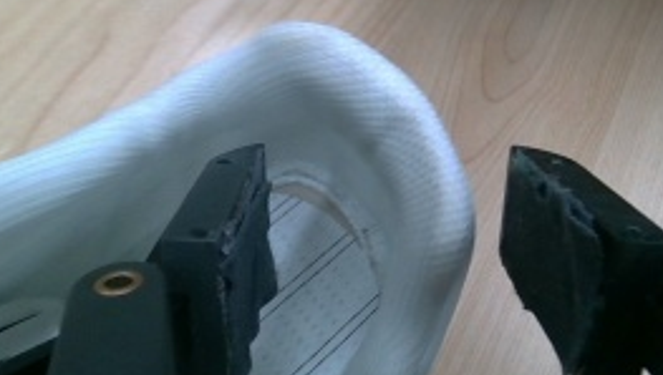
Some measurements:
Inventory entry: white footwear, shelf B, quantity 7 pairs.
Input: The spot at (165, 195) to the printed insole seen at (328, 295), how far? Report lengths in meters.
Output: Approx. 0.058 m.
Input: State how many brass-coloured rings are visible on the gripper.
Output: Just one
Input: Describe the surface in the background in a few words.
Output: Light brown wood-grain surface
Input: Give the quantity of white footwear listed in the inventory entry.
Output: The entry lists 7 pairs of white footwear.
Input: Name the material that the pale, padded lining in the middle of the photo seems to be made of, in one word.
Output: Fabric
